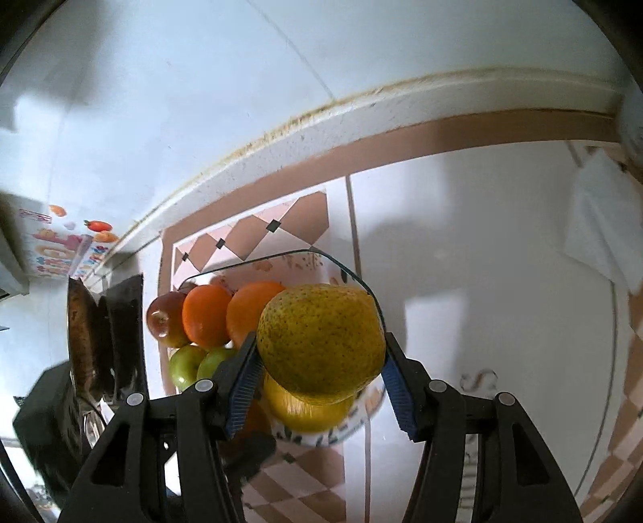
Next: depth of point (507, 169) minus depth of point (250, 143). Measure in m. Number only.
-0.074
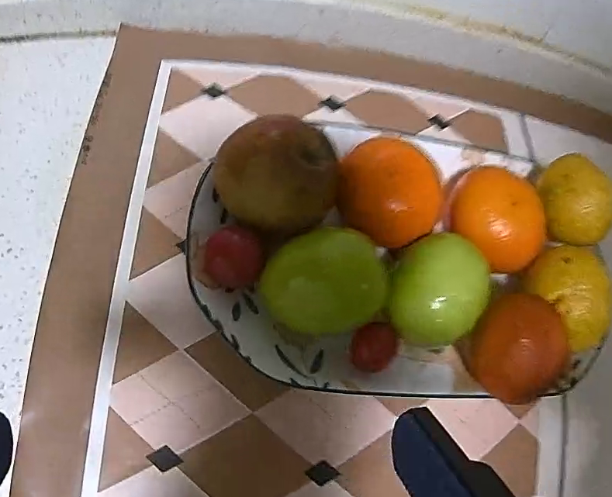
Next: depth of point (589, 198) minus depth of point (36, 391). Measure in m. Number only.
0.034
